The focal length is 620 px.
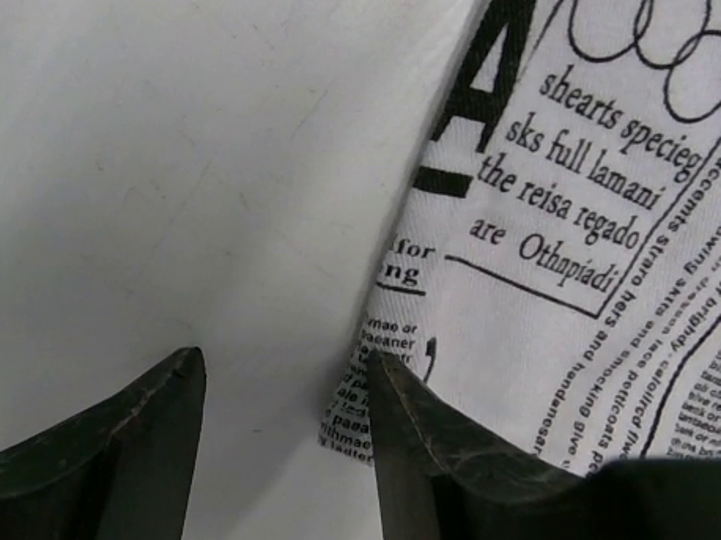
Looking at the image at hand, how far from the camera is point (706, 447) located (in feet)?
0.620

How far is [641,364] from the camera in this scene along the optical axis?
0.178 meters

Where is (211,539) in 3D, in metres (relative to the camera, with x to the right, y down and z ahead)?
(-0.043, 0.079, 0.174)

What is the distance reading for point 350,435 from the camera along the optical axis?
167 mm

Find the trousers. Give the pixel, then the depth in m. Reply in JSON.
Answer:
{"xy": [602, 229], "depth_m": 0.157}

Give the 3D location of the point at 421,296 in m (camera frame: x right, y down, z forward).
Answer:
(0.015, 0.007, 0.154)

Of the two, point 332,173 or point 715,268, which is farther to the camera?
point 715,268

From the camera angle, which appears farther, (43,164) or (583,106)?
(583,106)

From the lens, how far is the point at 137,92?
122mm

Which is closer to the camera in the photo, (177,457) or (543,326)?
(177,457)

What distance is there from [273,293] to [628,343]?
0.098m

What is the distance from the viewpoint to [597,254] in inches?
6.29

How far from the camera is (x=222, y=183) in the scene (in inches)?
5.22

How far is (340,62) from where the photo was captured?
128 mm

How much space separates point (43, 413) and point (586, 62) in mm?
150

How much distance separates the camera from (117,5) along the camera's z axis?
11.5 centimetres

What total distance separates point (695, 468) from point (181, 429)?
0.349 ft

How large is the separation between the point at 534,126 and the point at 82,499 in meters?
0.118
